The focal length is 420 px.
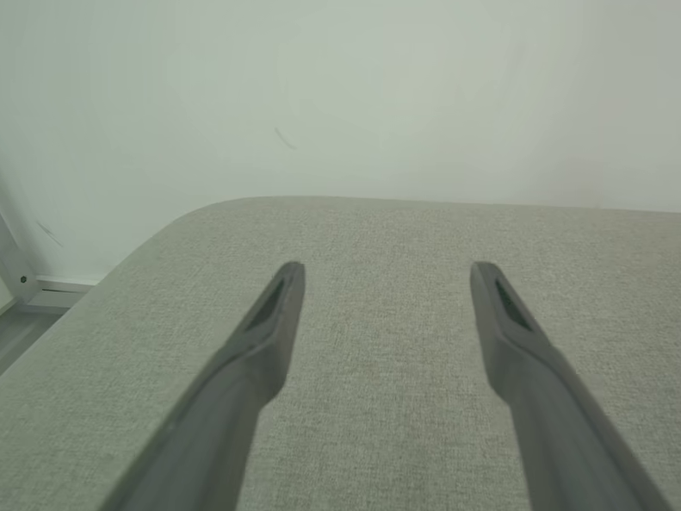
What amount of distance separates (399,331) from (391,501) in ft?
0.317

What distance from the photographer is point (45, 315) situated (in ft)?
2.642

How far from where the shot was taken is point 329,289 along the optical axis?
297mm

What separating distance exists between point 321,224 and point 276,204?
81mm

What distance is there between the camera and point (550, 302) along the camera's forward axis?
0.265 m

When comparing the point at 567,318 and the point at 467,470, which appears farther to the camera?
the point at 567,318

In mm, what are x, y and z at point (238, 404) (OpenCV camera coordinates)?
(-17, 25, 74)

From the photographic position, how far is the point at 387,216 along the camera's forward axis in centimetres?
39.0

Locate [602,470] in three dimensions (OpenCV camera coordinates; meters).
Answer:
(0.036, 0.030, 0.055)

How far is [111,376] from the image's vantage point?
260 millimetres

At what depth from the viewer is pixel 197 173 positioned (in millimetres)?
631

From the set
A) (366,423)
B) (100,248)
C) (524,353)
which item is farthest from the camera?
(100,248)

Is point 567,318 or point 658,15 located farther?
point 658,15

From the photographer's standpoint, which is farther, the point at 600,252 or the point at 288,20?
the point at 288,20

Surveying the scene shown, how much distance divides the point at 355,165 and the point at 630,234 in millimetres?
350

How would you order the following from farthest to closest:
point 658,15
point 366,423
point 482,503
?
point 658,15 > point 366,423 > point 482,503

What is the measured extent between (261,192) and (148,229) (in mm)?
213

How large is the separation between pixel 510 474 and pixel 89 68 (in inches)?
26.04

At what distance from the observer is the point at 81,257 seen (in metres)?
0.770

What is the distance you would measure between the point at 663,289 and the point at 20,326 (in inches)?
37.73

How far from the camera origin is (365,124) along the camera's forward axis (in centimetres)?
54.4

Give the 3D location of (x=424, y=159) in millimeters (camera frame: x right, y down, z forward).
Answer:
(112, -129, 554)

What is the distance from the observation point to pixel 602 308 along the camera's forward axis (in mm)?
255
